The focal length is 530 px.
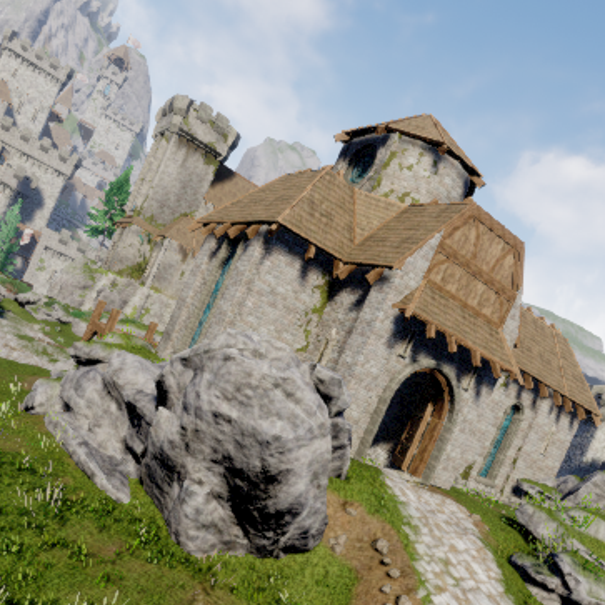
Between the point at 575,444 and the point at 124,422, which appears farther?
the point at 575,444

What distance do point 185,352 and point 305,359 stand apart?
6339 millimetres

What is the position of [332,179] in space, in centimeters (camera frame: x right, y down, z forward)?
(98, -450, 2045)

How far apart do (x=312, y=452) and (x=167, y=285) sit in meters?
47.3

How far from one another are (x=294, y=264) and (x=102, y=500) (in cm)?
971

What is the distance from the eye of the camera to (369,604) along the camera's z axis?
1137 centimetres

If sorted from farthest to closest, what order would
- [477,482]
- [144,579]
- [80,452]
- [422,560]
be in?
[477,482], [80,452], [422,560], [144,579]

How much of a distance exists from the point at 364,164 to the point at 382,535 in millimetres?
15316

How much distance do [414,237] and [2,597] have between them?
14.9 meters

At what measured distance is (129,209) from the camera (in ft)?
197

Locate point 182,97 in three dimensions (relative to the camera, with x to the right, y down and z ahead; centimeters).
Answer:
(-1295, -2151, 5724)

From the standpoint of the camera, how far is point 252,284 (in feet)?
58.8

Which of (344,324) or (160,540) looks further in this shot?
(344,324)

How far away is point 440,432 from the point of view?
19.2 metres

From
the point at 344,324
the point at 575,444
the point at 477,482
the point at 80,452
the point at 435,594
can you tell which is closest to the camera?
the point at 435,594

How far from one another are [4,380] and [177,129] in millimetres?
41519

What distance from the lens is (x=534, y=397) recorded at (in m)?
27.0

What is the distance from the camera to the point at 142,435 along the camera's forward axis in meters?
14.7

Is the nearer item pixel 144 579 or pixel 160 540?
pixel 144 579

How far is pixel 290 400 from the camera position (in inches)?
453

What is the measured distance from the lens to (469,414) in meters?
19.8

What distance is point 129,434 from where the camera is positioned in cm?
1513

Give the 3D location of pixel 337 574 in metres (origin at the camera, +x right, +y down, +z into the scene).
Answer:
(0.79, 6.40, 12.23)
